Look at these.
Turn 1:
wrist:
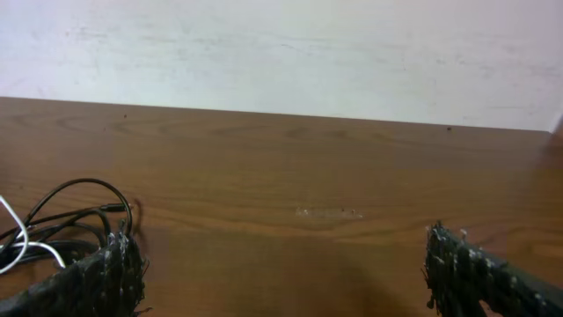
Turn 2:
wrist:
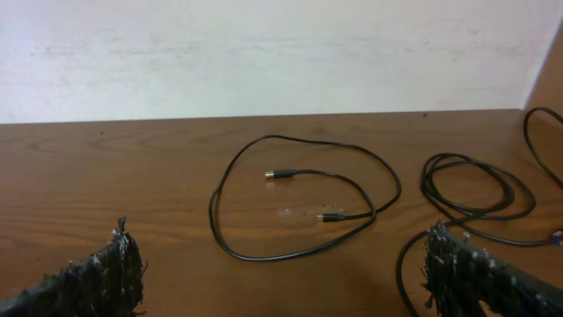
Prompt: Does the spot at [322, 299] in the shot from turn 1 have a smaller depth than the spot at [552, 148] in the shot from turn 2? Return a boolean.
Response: True

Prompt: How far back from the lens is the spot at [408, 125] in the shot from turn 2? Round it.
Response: 56 centimetres.

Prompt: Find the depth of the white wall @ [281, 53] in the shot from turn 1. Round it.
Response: 55 centimetres.

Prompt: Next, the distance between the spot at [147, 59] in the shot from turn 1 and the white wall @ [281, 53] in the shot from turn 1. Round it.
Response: 27 centimetres.

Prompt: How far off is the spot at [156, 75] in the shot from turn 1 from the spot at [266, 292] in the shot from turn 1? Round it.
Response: 49 centimetres.

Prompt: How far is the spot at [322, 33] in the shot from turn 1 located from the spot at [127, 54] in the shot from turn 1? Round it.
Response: 38 centimetres.

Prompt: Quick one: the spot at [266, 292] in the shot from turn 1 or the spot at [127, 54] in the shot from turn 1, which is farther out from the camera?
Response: The spot at [127, 54] in the shot from turn 1.

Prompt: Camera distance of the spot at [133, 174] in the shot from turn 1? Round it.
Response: 41 centimetres.

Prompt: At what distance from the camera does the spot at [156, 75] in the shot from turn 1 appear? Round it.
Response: 58 centimetres.

